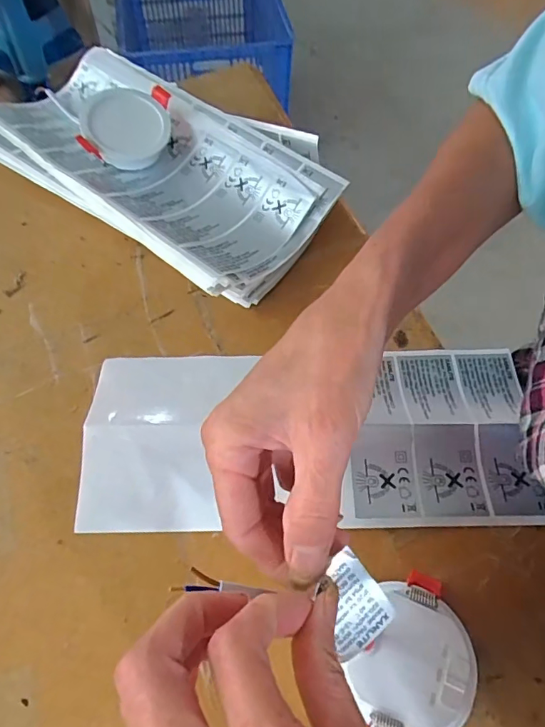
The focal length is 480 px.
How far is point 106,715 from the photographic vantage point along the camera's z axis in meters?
0.248

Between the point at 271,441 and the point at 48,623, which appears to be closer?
the point at 271,441

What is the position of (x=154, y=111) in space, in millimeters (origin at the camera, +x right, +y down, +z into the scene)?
(-102, -218, 420)

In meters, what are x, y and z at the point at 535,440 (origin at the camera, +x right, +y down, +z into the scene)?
(0.112, 0.033, 0.206)

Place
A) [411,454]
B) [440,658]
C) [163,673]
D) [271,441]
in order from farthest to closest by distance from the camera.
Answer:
[411,454]
[440,658]
[271,441]
[163,673]

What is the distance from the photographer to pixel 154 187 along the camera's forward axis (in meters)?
0.413

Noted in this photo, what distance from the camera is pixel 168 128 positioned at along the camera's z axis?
0.425 meters

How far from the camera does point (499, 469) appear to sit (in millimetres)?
312

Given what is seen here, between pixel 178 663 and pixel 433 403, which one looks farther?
pixel 433 403

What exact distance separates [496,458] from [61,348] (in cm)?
31.4

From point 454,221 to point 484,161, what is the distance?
4.1cm

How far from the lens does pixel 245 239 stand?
383 mm

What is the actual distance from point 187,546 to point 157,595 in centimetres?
3.0

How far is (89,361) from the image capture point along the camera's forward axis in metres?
0.353

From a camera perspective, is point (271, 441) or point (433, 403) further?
point (433, 403)

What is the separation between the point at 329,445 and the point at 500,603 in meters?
0.173

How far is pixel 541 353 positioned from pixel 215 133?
1.091 ft

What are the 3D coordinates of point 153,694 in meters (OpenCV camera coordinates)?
(-0.033, 0.092, 0.134)

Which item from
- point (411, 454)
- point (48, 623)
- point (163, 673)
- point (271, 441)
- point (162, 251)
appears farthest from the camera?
point (162, 251)

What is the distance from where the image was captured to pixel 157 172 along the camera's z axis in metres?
0.425

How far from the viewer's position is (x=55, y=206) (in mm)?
445

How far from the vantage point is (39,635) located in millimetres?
264

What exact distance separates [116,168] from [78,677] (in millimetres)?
373
